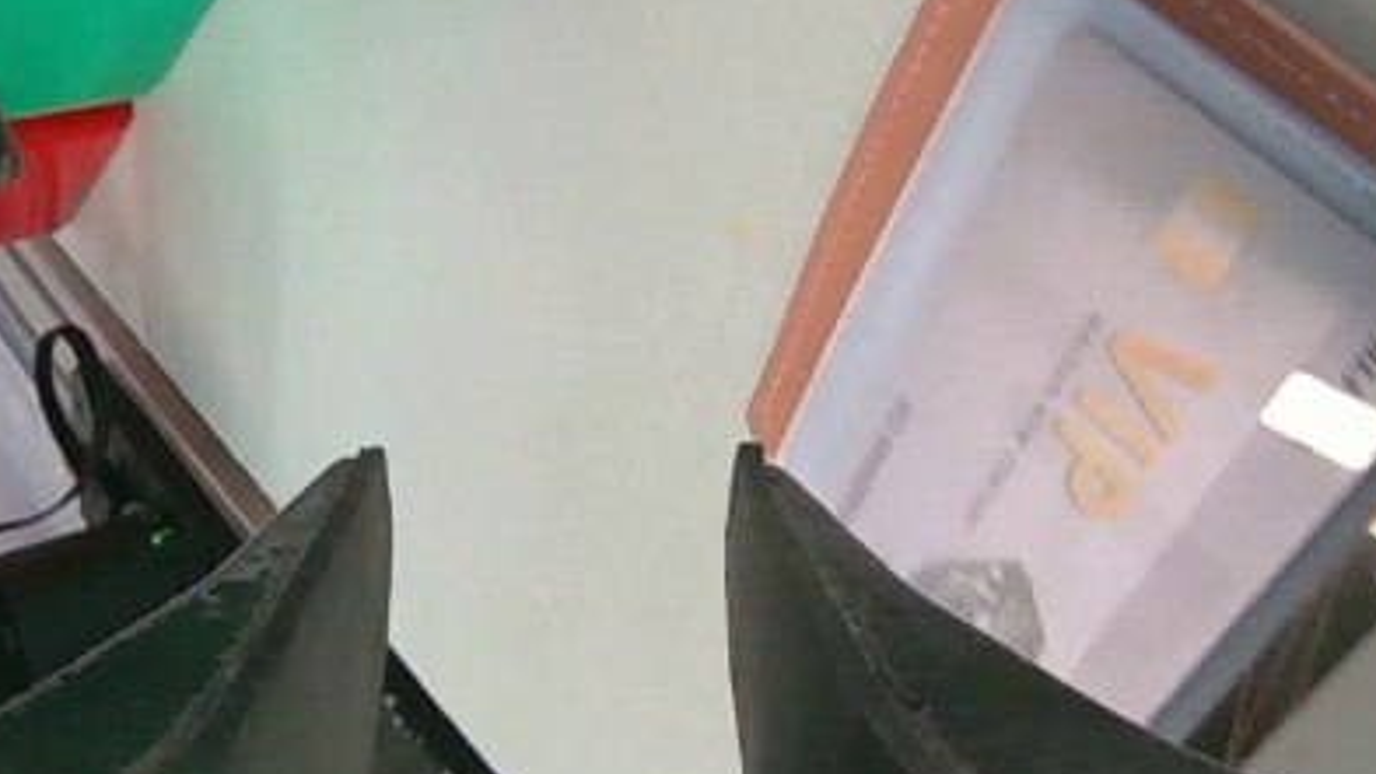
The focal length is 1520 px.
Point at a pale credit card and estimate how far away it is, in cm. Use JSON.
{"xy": [1129, 369], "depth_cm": 17.5}
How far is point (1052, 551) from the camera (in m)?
0.19
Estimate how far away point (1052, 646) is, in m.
0.19
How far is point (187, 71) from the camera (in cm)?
41.5
